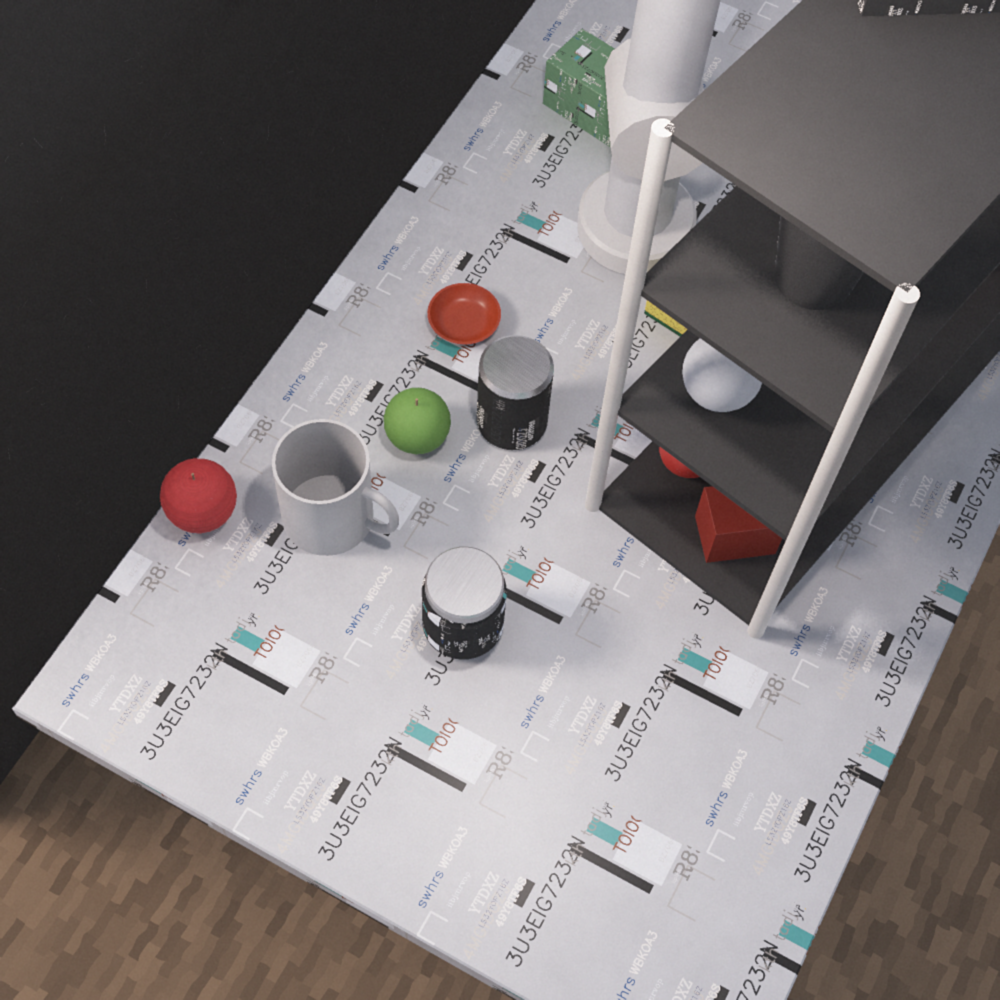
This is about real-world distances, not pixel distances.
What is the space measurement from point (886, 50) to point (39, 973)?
1675 mm

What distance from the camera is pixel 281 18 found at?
2.009m

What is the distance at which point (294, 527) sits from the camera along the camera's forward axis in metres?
1.548

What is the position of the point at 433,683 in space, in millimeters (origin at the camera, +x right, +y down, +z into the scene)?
(-63, 175, 1524)

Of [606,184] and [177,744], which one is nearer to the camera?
[177,744]

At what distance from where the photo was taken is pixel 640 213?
119.3 cm

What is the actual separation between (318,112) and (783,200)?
1279 millimetres

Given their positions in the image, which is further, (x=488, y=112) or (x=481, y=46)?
(x=481, y=46)

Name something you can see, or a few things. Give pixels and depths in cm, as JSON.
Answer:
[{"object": "mug", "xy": [324, 475], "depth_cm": 162.0}, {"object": "can", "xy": [514, 392], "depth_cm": 155.0}]

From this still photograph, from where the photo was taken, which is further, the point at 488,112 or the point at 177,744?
the point at 488,112

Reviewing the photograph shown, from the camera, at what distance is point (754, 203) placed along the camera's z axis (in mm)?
1324

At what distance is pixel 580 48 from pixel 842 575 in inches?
26.54

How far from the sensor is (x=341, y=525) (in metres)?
1.533

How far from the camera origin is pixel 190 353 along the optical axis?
2217mm

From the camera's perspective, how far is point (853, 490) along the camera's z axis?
1630 millimetres

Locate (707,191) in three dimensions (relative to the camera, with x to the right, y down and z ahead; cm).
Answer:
(23.5, -35.0, 181.2)

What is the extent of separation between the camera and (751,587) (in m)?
1.574

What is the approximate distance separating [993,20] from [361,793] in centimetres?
84.6
